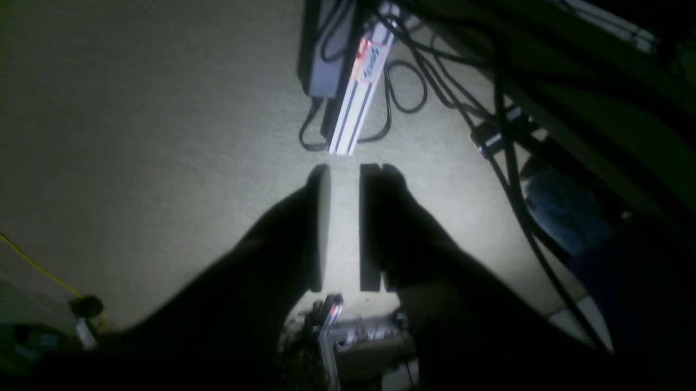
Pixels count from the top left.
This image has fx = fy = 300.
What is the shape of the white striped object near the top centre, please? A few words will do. Long, narrow and straight-edged
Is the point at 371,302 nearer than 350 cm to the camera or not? yes
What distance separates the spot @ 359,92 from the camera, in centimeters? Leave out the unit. 57.5
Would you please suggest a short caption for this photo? Dark gripper above a cable-strewn grey surface
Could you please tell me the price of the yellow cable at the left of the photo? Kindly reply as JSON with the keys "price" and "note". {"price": null, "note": "The price can't be told from the photo."}
